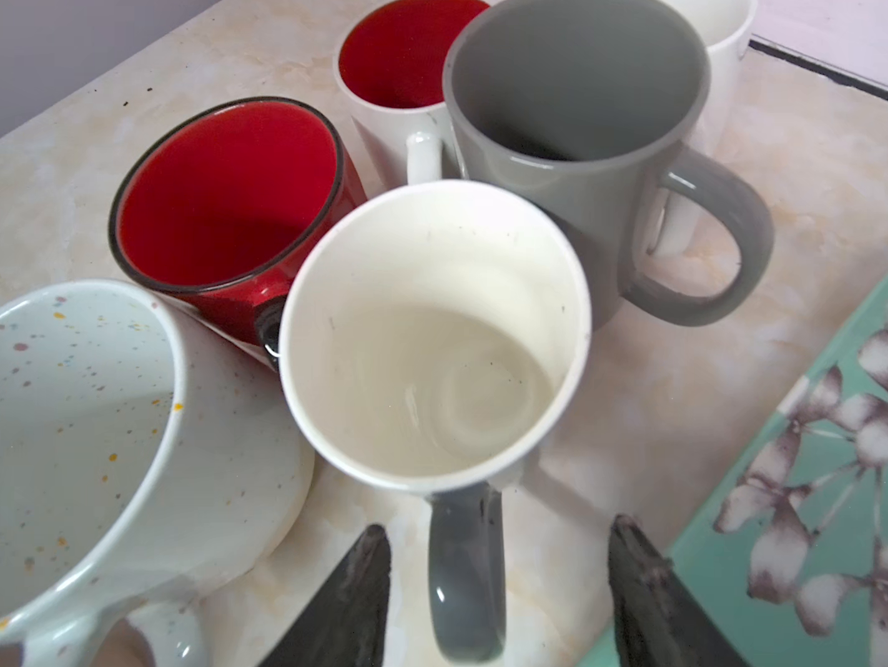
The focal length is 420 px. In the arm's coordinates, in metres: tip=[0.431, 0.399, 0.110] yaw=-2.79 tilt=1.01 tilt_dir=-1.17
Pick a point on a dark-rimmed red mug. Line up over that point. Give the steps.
Dark-rimmed red mug: at (225, 194)
Spot straight below the gripper: (502, 547)
Offset right in the image ≈ -0.129 m
Offset up in the image ≈ 0.134 m
Image right, in the arm's axes = (cos(yaw), sin(yaw)) = (cos(-2.79), sin(-2.79)) = (-0.939, -0.344)
Image up, in the arm's axes = (-sin(yaw), cos(yaw)) = (0.344, -0.939)
Move = offset right × image right + offset up × image up = -0.129 × (-0.939, -0.344) + 0.134 × (0.344, -0.939) = (0.167, -0.081) m
Goal = tip + move = (0.431, 0.399) + (0.167, -0.081) = (0.598, 0.318) m
Distance to move = √(0.167² + (-0.081)²) = 0.186 m
Lined up already (within 0.02 m)? 0.186 ≥ 0.02, so no
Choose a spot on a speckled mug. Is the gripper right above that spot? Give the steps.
Speckled mug: at (44, 432)
Spot straight below the gripper: (502, 547)
Offset right in the image ≈ -0.157 m
Offset up in the image ≈ 0.032 m
Image right, in the arm's axes = (cos(yaw), sin(yaw)) = (cos(-2.79), sin(-2.79)) = (-0.939, -0.344)
Image up, in the arm's axes = (-sin(yaw), cos(yaw)) = (0.344, -0.939)
Move = offset right × image right + offset up × image up = -0.157 × (-0.939, -0.344) + 0.032 × (0.344, -0.939) = (0.158, 0.024) m
Goal = tip + move = (0.431, 0.399) + (0.158, 0.024) = (0.589, 0.423) m
Distance to move = √(0.158² + 0.024²) = 0.160 m
Lined up (within 0.02 m)? 0.160 ≥ 0.02, so no
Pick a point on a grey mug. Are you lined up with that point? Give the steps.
Grey mug: at (577, 75)
Spot straight below the gripper: (502, 547)
Offset right in the image ≈ 0.029 m
Offset up in the image ≈ 0.144 m
Image right, in the arm's axes = (cos(yaw), sin(yaw)) = (cos(-2.79), sin(-2.79)) = (-0.939, -0.344)
Image up, in the arm's axes = (-sin(yaw), cos(yaw)) = (0.344, -0.939)
Move = offset right × image right + offset up × image up = 0.029 × (-0.939, -0.344) + 0.144 × (0.344, -0.939) = (0.022, -0.145) m
Goal = tip + move = (0.431, 0.399) + (0.022, -0.145) = (0.453, 0.254) m
Distance to move = √(0.022² + (-0.145)²) = 0.147 m
Lined up (within 0.02 m)? 0.147 ≥ 0.02, so no
